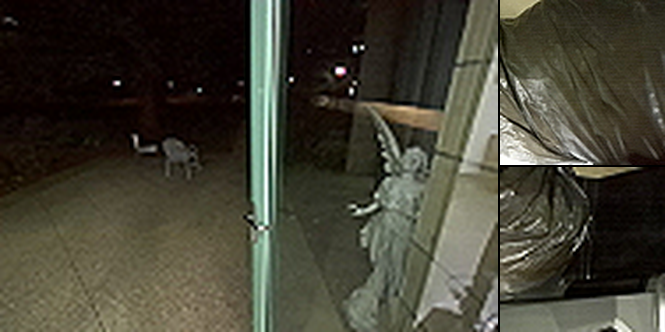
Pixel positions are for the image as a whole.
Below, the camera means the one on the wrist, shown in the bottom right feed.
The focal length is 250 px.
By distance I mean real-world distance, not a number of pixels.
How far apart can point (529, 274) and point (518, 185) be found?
0.316ft

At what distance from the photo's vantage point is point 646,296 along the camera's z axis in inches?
11.07

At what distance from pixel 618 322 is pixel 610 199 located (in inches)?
12.17

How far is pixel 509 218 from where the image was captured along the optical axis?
0.865 ft

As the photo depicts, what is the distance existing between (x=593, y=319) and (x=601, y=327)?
0.060ft

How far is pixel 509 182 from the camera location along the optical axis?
263mm

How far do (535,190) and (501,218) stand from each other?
0.045m

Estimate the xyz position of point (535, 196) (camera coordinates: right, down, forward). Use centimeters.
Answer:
(-4.7, -5.5, 27.7)

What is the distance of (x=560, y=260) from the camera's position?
31.3cm

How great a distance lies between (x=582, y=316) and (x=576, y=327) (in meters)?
0.017

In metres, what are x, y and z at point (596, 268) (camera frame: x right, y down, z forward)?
(0.026, 0.036, 0.464)

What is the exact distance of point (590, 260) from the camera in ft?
1.556

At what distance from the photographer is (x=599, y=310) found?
21.9cm

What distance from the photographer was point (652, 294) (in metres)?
0.295

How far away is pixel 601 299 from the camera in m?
0.228

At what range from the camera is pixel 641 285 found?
0.326m

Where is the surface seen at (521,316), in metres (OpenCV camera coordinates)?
(-0.036, 0.041, 0.162)

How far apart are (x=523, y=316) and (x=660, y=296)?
0.198 meters
